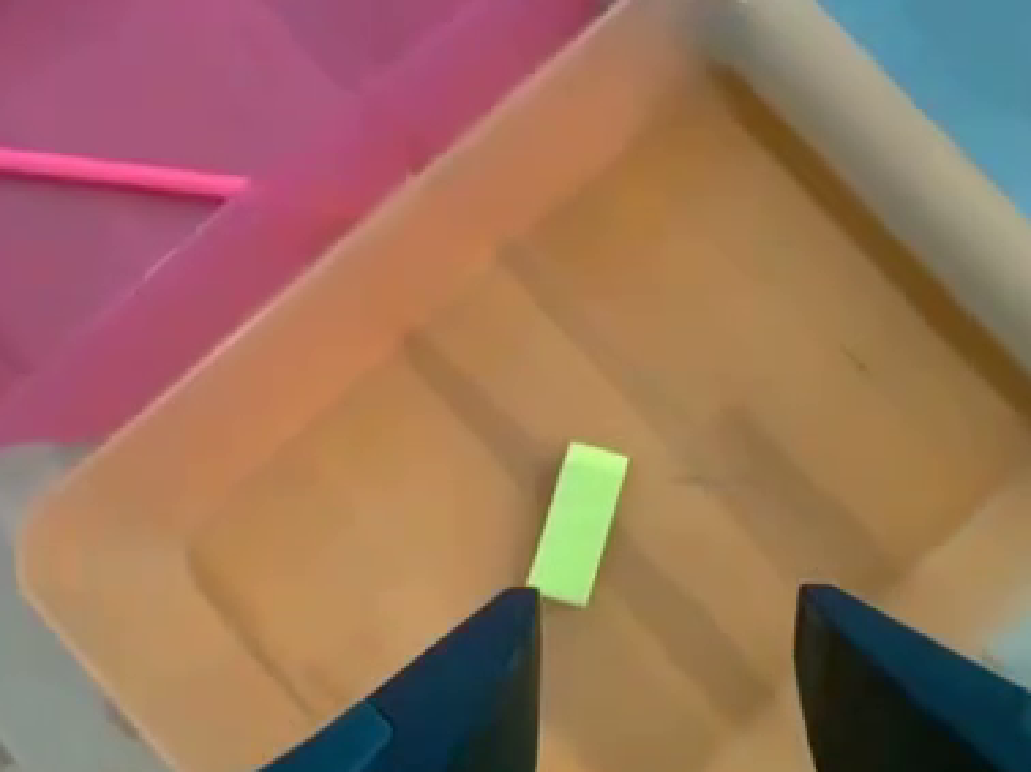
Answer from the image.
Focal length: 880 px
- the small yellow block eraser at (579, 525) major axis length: 2 inches
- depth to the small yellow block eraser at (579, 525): 11 inches
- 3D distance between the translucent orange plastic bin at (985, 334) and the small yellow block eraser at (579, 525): 6 inches
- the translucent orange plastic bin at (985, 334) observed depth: 11 inches
